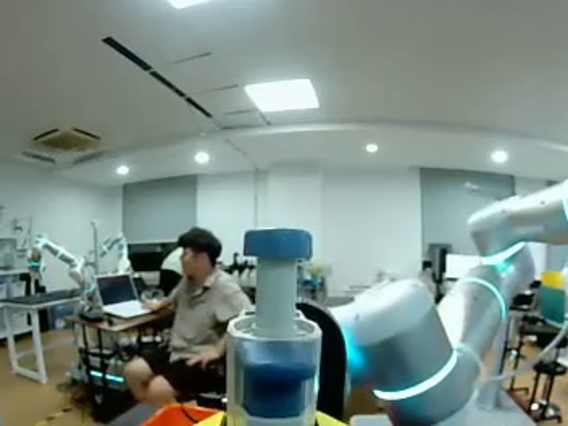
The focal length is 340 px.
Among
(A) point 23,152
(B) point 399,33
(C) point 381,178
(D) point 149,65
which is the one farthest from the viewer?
(C) point 381,178

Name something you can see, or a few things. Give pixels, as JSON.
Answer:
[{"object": "pipette", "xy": [270, 417]}]

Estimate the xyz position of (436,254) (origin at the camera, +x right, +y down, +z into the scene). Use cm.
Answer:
(225.0, 52.1, 468.5)

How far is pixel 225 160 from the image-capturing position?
16.542 feet

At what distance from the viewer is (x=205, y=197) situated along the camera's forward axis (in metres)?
5.691

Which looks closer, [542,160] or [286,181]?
[542,160]

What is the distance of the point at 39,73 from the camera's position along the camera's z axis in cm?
207.0

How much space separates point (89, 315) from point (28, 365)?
1.739 m

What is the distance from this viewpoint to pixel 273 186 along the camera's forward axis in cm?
542.8

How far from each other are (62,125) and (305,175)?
139.86 inches

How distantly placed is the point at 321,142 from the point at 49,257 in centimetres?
435.5

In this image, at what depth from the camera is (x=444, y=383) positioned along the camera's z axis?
0.285 m

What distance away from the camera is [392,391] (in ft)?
1.016

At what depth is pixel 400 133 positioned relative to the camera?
146.25 inches

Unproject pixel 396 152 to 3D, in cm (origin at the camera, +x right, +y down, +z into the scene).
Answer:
(152.5, -87.7, 450.7)

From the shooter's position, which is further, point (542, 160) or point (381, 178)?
point (381, 178)

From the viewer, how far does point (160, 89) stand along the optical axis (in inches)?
112.43

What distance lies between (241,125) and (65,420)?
11.326 ft
